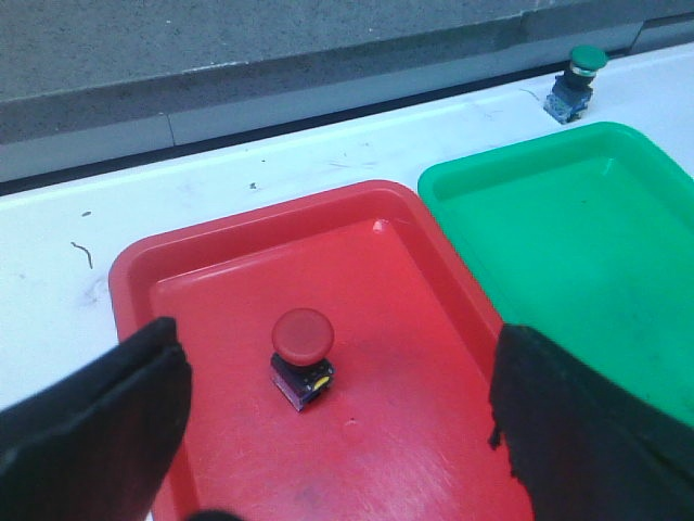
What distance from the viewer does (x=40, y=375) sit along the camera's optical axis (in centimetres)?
37.9

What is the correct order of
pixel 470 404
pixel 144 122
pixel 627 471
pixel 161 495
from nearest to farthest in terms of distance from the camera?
pixel 627 471
pixel 161 495
pixel 470 404
pixel 144 122

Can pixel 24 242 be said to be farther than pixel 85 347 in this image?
Yes

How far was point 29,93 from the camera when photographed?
16.64 inches

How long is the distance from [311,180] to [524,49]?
29.6 centimetres

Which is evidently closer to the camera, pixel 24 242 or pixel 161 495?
pixel 161 495

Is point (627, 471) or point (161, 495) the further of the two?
point (161, 495)

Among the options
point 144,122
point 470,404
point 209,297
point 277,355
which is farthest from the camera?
point 144,122

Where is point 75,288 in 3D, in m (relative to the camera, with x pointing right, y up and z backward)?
(-0.216, -0.041, -0.425)

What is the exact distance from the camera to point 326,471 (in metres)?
0.35

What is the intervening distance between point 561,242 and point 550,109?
0.646ft

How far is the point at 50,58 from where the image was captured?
45.2cm

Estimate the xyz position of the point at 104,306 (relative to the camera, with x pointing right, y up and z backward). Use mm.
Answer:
(-189, -55, -416)

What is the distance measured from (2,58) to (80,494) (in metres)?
0.49

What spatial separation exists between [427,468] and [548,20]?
471mm

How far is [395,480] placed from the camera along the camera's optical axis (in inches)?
13.73

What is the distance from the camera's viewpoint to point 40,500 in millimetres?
65

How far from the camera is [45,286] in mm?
425

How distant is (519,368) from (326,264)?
1.180 ft

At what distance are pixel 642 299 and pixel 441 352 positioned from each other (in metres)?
0.18

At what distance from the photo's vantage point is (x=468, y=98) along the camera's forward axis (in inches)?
24.23

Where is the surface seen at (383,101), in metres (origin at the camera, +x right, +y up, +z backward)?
(0.039, 0.149, -0.587)

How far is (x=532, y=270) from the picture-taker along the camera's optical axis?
0.47 m
